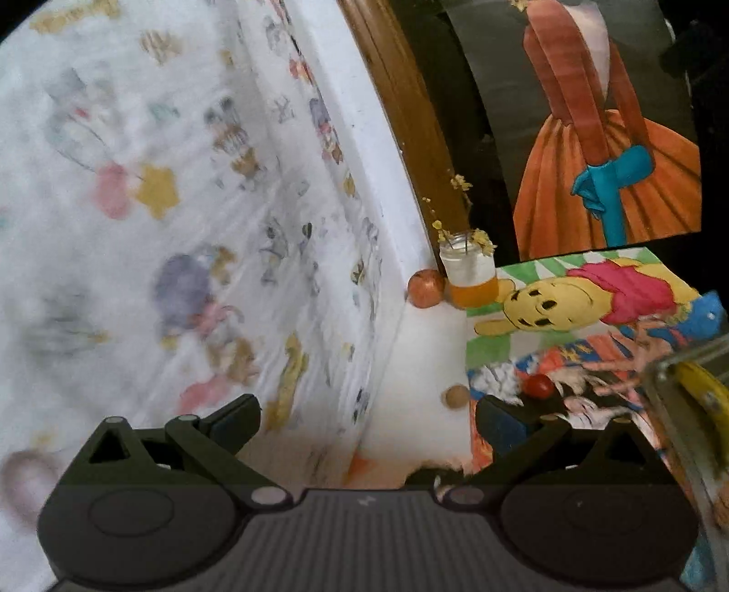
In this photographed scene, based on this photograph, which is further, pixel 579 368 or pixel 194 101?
pixel 579 368

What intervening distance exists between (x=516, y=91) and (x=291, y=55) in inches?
20.54

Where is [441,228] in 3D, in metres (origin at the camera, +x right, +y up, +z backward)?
(0.117, 0.136, -0.511)

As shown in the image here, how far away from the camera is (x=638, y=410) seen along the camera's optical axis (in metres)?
0.25

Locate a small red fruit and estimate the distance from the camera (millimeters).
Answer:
[538, 386], 316 millimeters

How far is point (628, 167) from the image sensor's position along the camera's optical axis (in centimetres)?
56.1

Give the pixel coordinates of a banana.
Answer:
(704,387)

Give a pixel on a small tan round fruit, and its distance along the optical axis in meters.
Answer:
(457, 396), 0.350 meters

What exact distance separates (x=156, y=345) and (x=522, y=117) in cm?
77.0

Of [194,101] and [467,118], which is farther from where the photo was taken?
[467,118]

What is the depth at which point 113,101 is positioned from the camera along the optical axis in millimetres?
110

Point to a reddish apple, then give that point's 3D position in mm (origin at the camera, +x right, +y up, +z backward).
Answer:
[425,288], at (94, 44, -543)

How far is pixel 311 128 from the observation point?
32.0cm

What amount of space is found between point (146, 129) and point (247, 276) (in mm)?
109

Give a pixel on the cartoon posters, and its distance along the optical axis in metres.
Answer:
[588, 309], 0.401 metres

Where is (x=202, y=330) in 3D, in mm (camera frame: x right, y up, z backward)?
(-85, -8, -161)

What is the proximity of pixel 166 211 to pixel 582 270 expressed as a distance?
0.57m

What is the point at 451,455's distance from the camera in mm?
305

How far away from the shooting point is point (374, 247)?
17.01 inches

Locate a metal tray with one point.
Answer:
(670,364)

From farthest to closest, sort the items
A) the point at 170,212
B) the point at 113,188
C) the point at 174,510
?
the point at 170,212
the point at 113,188
the point at 174,510

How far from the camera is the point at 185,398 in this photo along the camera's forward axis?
143 mm

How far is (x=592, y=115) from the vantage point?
53.0 centimetres
